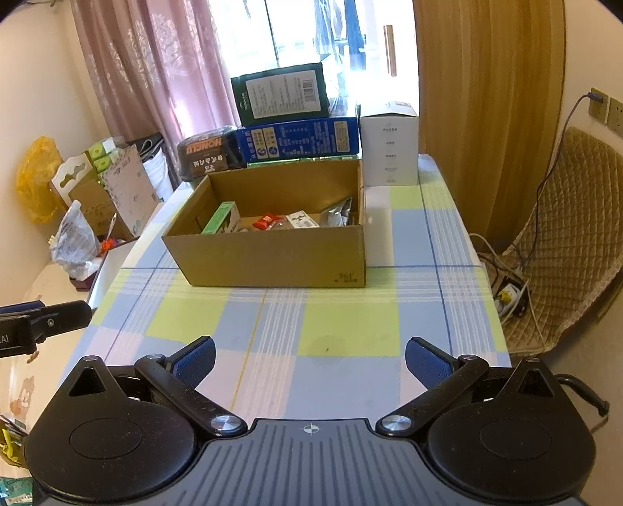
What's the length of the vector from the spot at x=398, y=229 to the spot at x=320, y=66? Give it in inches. about 14.5 in
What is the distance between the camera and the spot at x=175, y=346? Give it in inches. about 17.6 in
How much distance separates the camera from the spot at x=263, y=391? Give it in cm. about 37.3 cm
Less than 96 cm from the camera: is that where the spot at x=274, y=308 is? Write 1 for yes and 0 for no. 1
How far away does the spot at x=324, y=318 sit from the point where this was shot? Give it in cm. about 44.7 cm
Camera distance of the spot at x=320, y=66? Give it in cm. about 47.8 cm
